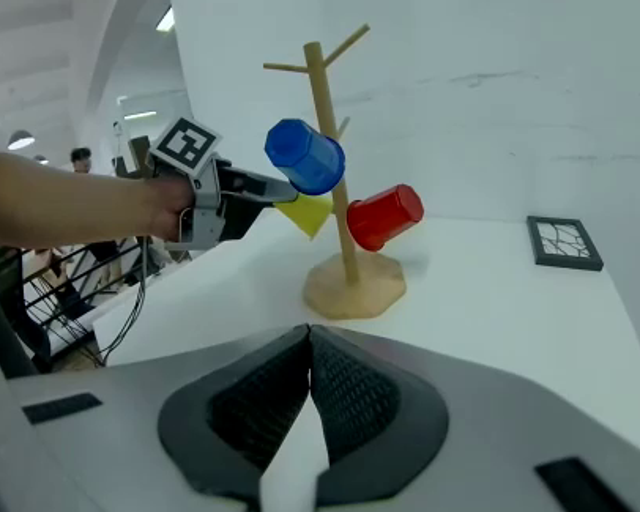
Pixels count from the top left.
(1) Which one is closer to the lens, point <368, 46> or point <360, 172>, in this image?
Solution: point <368, 46>
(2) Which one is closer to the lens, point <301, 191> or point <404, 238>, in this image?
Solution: point <301, 191>
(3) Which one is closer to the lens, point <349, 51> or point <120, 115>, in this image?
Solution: point <349, 51>
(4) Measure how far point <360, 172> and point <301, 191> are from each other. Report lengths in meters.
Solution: 0.342
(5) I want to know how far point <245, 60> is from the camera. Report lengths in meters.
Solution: 0.553
